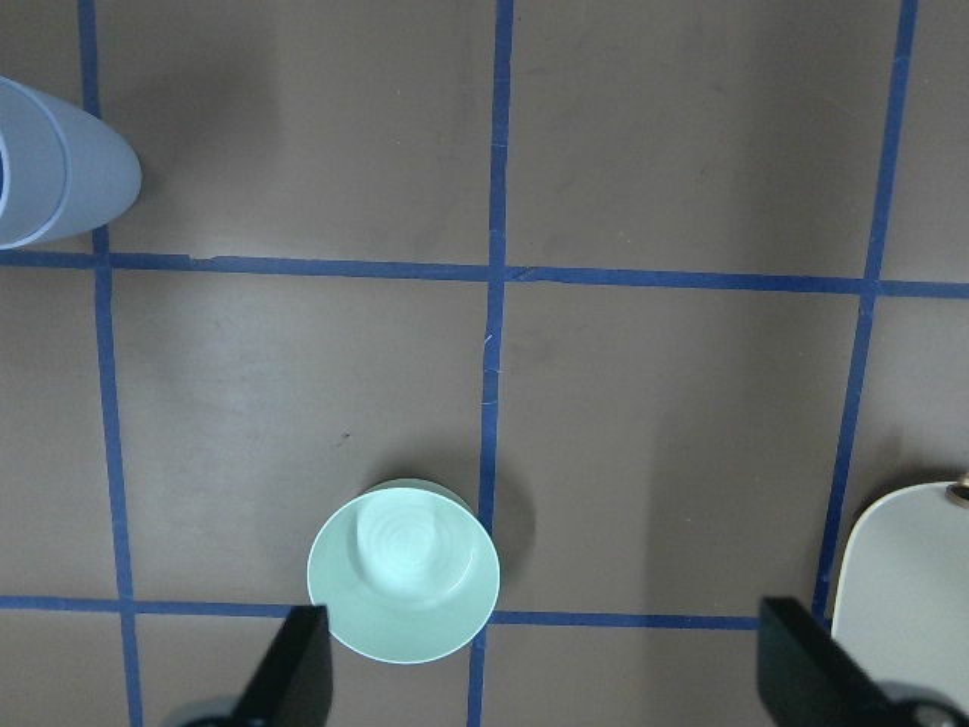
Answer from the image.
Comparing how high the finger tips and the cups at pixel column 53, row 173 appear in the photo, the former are lower.
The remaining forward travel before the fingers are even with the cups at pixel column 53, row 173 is 185 millimetres.
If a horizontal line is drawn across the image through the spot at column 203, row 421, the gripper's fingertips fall below it.
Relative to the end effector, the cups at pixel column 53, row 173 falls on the left.
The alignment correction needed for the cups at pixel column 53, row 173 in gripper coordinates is 217 millimetres to the left and 128 millimetres up.
